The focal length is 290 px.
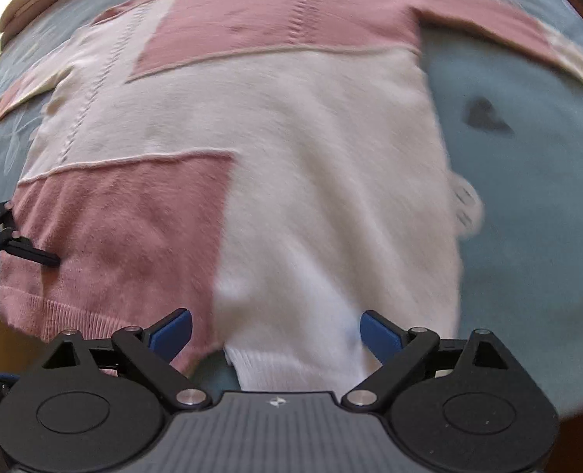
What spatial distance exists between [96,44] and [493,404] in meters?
0.526

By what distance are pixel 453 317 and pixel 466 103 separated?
0.167 meters

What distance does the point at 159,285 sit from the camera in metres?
0.175

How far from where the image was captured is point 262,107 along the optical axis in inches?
7.89

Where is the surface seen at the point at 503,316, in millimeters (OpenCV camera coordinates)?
(139, 51, 146)

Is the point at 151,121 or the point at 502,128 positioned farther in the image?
the point at 151,121

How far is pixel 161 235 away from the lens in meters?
0.184

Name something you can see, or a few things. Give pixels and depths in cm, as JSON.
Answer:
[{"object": "blue bedspread", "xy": [519, 220], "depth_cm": 15.9}, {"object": "pink-and-white sweater", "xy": [307, 166], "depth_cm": 18.3}]

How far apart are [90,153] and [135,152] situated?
63mm

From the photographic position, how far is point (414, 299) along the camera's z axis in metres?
0.153

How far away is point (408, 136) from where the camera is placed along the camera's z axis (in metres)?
0.179

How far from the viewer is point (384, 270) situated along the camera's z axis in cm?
16.0

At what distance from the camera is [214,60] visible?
224mm

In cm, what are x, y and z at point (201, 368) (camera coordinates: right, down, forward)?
(-5.5, 8.2, 16.1)

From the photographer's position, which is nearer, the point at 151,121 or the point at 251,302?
the point at 251,302

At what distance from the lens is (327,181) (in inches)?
7.03

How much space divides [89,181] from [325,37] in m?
0.248

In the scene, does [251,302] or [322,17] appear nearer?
[251,302]
